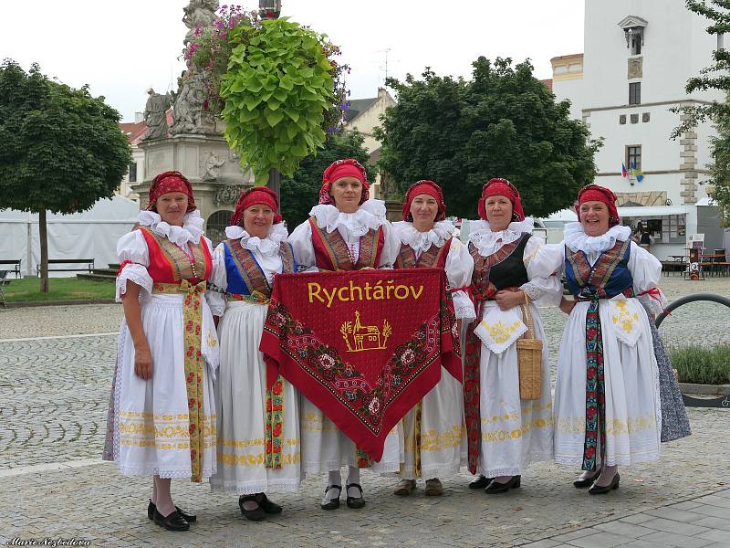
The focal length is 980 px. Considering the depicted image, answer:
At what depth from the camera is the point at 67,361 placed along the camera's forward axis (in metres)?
13.4

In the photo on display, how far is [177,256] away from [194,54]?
5.78 feet

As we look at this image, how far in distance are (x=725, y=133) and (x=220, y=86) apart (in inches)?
1012

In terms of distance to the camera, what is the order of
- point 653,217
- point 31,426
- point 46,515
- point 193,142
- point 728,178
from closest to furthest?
point 46,515 < point 31,426 < point 193,142 < point 728,178 < point 653,217

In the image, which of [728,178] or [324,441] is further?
[728,178]

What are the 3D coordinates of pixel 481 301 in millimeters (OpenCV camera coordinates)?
(785, 188, 6605)

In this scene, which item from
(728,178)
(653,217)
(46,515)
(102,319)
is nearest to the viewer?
(46,515)

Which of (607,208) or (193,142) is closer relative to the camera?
(607,208)

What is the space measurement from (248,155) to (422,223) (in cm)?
123

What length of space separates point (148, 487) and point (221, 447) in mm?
1063

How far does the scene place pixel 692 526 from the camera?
214 inches

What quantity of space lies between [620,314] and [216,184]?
19.7 metres

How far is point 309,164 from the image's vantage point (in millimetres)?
49156

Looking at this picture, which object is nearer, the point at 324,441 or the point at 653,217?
the point at 324,441

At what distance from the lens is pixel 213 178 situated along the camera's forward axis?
2523 cm

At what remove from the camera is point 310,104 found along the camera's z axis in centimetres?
617

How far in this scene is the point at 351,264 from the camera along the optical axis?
6.14 metres

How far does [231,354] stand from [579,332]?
2.31 m

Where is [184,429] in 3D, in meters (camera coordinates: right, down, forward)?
(-1.03, 0.89, 5.59)

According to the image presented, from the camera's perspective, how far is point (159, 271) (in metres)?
5.71

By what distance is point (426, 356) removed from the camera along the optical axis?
6.27 metres

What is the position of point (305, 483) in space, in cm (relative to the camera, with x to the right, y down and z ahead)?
(-41, 145, 677)

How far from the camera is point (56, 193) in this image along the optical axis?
23797mm
